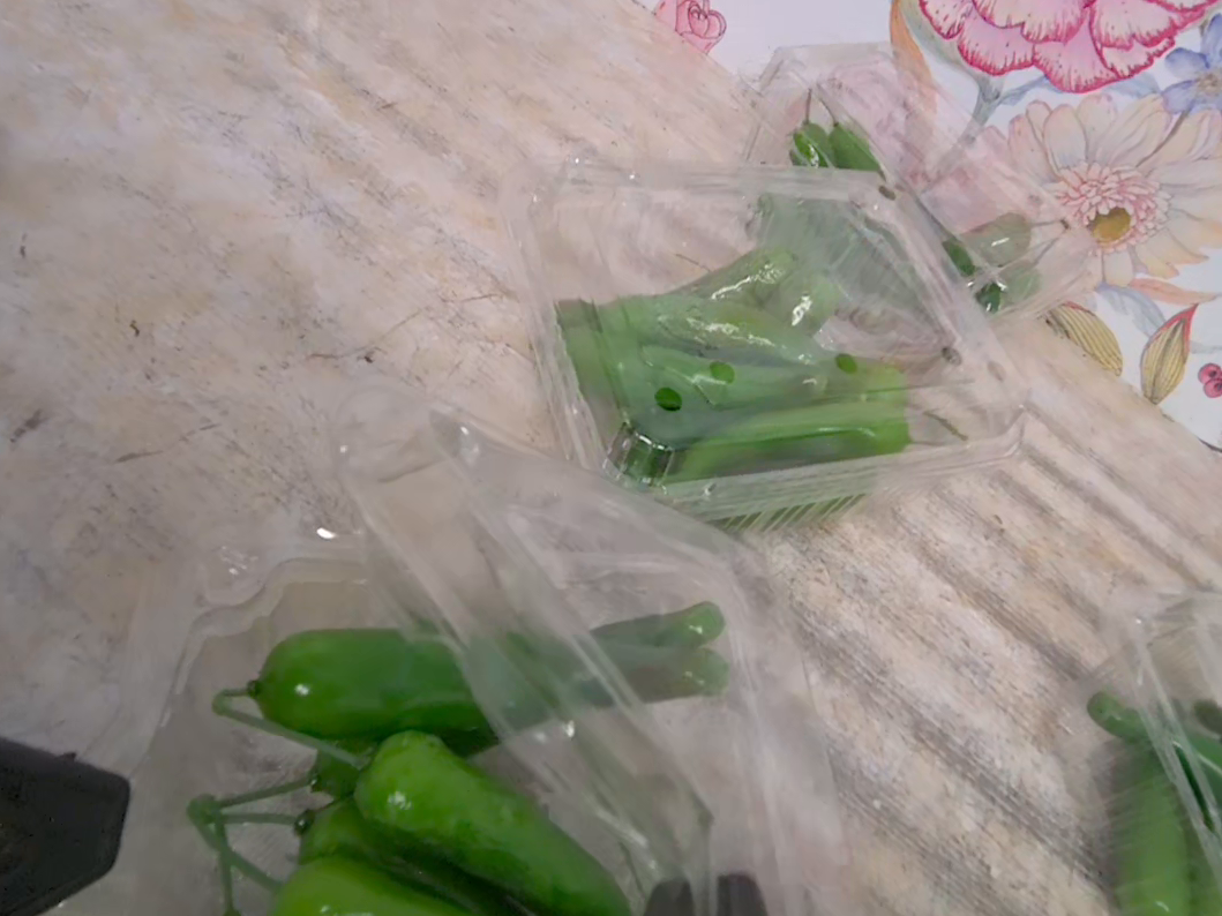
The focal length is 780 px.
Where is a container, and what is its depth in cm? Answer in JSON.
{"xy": [778, 372], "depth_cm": 28.4}
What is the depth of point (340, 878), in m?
0.142
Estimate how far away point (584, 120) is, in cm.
41.4
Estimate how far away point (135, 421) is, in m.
0.229
